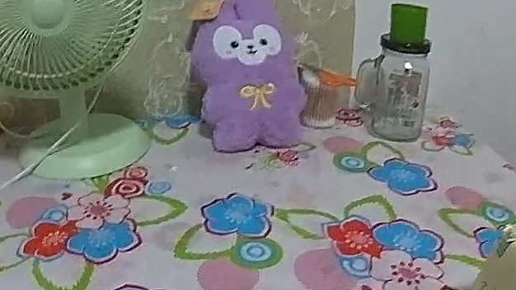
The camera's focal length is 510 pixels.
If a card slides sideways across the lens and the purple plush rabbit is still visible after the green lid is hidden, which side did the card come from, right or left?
right
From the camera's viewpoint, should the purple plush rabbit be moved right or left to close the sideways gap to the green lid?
right
